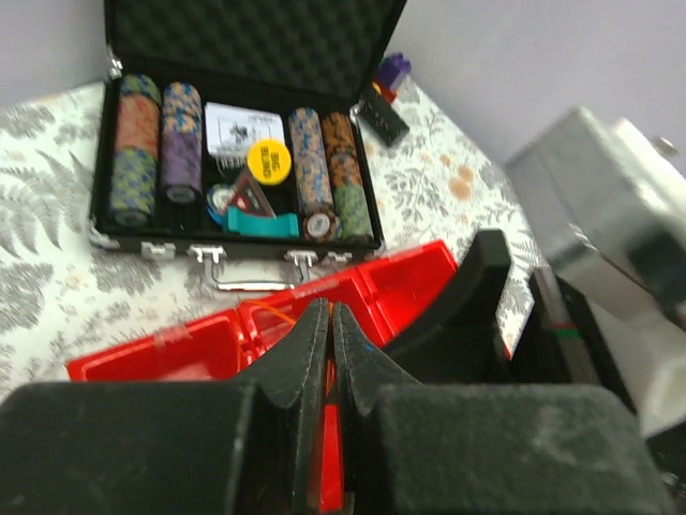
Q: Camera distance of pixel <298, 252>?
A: About 43.3 centimeters.
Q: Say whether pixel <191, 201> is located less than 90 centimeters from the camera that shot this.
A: Yes
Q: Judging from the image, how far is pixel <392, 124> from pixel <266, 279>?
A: Around 30.1 centimeters.
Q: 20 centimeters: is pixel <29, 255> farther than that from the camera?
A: Yes
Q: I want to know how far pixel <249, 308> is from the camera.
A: 33.8 centimeters, roughly.
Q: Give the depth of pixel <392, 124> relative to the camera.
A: 59.2 centimeters.
